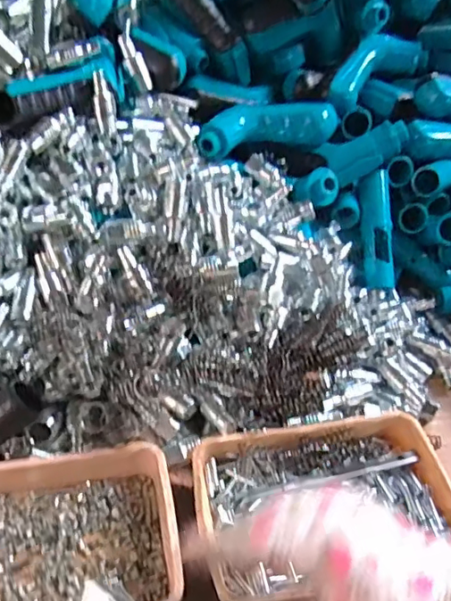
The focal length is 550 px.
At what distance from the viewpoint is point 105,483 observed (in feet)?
1.490

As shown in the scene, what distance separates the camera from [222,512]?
16.11 inches

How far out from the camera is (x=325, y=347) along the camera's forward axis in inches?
19.76

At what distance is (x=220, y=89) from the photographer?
2.048 ft

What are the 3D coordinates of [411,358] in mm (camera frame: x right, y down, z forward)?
(189, 61, 553)

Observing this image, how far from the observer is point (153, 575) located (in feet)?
1.301

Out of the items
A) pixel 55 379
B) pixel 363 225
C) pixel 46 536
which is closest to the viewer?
pixel 46 536

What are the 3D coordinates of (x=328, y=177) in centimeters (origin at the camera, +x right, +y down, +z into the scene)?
(9.9, -11.4, 54.7)

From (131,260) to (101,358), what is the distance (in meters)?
0.092

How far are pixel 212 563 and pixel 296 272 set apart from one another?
0.908 ft

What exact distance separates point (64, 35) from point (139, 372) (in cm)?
36.1

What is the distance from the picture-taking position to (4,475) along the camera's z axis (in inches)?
16.65

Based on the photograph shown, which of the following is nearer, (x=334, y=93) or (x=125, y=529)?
(x=125, y=529)

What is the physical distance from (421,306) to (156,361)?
319mm

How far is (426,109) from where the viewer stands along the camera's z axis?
61.4 cm

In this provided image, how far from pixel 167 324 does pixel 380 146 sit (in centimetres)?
28.2

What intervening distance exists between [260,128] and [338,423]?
12.28 inches

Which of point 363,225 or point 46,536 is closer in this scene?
point 46,536

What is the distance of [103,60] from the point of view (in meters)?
0.568

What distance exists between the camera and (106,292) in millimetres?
483

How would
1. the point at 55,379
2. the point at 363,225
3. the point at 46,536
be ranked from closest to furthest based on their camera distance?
1. the point at 46,536
2. the point at 55,379
3. the point at 363,225

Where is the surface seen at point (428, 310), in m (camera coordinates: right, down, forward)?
(0.226, 0.015, 0.613)

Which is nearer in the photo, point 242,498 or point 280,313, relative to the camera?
point 242,498
